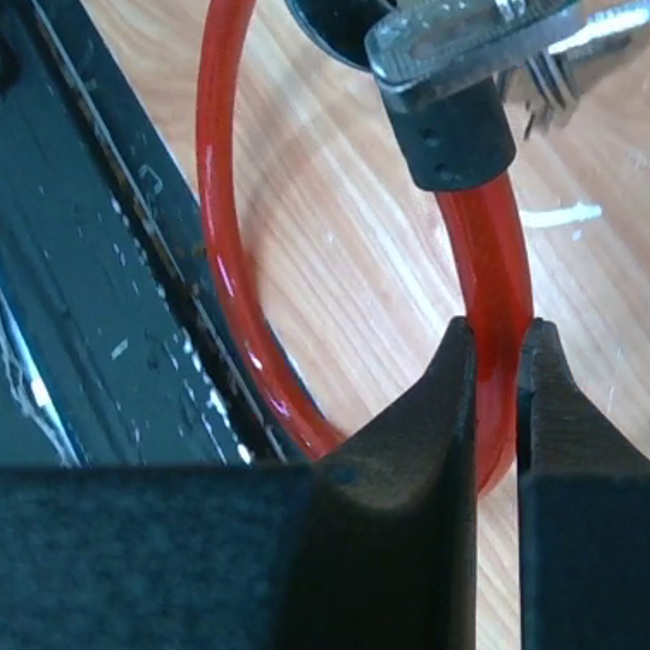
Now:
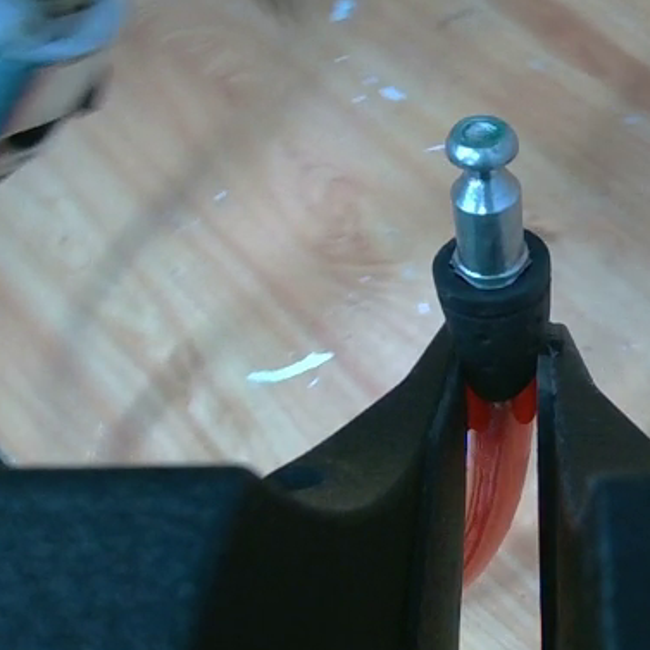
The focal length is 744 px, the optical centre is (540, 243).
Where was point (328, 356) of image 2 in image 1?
[597, 210]
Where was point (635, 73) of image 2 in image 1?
out of view
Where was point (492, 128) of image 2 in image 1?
moved
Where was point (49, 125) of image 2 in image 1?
moved
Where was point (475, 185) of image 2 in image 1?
moved
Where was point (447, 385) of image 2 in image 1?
on the gripper
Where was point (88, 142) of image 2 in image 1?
out of view
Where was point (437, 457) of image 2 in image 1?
on the gripper
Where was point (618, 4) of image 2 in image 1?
out of view
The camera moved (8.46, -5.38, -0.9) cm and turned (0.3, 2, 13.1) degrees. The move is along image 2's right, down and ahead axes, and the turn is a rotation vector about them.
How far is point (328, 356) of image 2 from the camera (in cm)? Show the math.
In image 1: (597, 210)
Lens distortion: small
Corrected for the turn = (597, 210) rotated by (-0.3, -2, -13.1) degrees = (563, 205)
Shift in x = 563 - 328 = 235 px
Pixels from centre = 563 - 540 = 23 px
Depth = (focal length * move right - pixels from centre * move ahead) / shift = (744 * 8.46 - 23 * (-0.9)) / 235 = (6294.24 - (-20.7)) / 235 = 6314.94 / 235 = 26.9 cm
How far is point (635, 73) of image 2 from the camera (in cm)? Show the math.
In image 1: out of view, so can't triangulate
Estimated depth: about 25.2 cm
